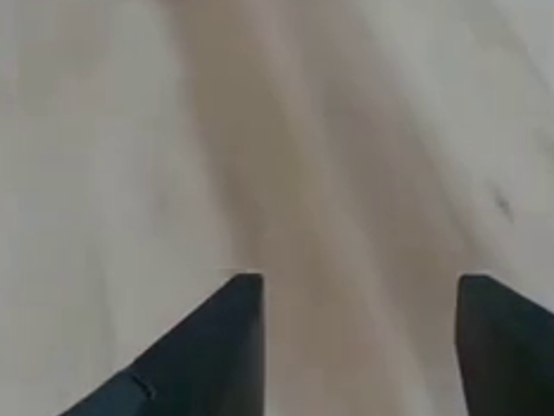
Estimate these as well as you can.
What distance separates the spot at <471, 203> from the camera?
10.3 inches, roughly.
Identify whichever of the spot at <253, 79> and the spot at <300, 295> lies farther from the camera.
That's the spot at <253, 79>.
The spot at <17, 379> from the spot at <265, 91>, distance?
I get 5.3 inches.
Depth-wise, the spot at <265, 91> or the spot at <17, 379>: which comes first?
I'd say the spot at <17, 379>.
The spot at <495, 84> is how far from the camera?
The camera is 11.3 inches from the spot at <495, 84>.
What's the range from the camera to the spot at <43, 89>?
Around 12.2 inches.
